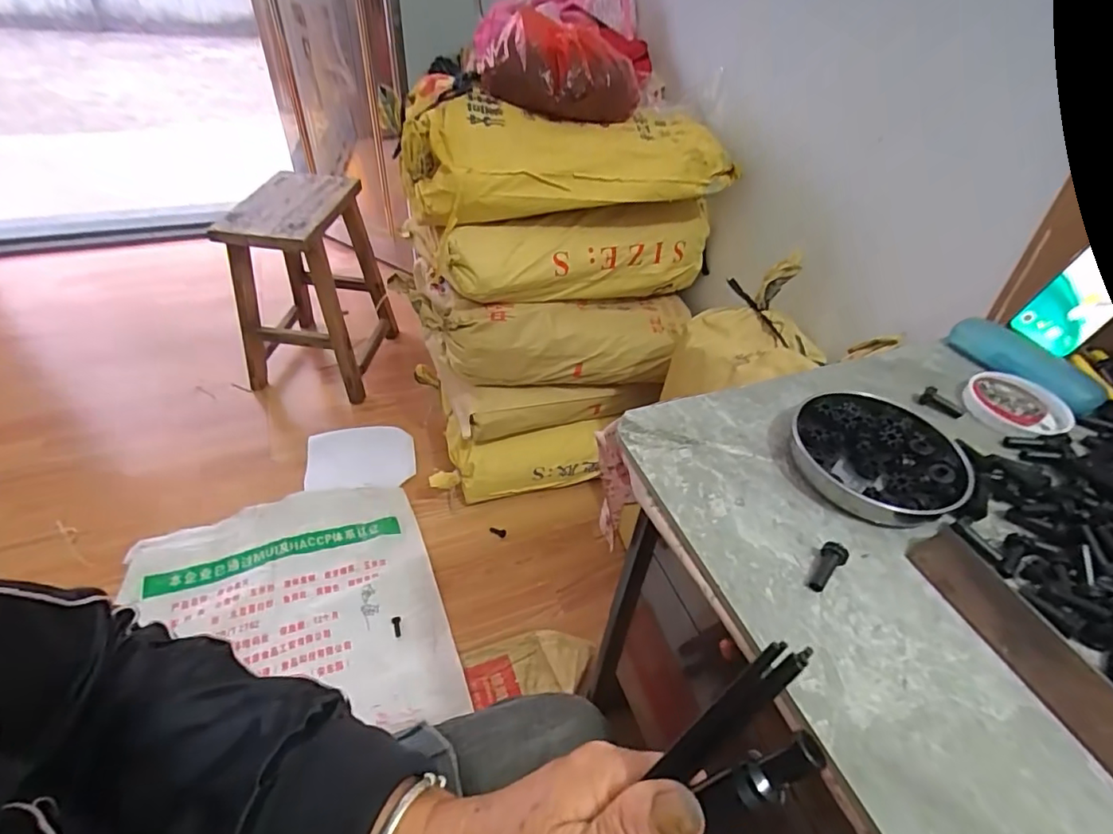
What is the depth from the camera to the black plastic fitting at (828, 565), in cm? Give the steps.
Edge pixels: (841, 544), (810, 590)
True size across the view ≈ 3.9 cm
Size in pixels = sqrt((841 - 810)^2 + (590 - 544)^2) = 55 px
Focal length ≈ 550 px
Depth = focal length * true size / size in pixels = 550 * 3.9 / 55 = 39.0 cm
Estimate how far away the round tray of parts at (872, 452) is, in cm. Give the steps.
Edge pixels: (793, 418), (965, 505)
True size across the view ≈ 16.5 cm
Size in pixels = sqrt((965 - 793)^2 + (505 - 418)^2) = 193 px
Depth = focal length * true size / size in pixels = 550 * 16.5 / 193 = 47.0 cm
